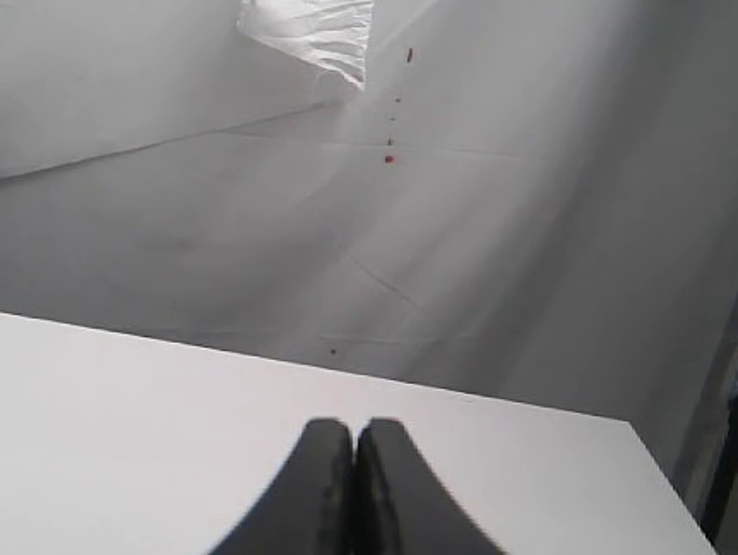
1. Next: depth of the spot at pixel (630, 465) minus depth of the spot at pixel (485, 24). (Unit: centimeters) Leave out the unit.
-25.6
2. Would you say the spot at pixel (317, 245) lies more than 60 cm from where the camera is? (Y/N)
Y
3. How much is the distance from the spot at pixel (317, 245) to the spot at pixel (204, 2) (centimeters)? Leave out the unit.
28.7
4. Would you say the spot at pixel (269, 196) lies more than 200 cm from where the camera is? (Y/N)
N
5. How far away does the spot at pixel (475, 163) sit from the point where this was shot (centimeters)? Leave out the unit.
95.6
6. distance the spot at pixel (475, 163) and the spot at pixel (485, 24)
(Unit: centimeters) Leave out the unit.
14.8
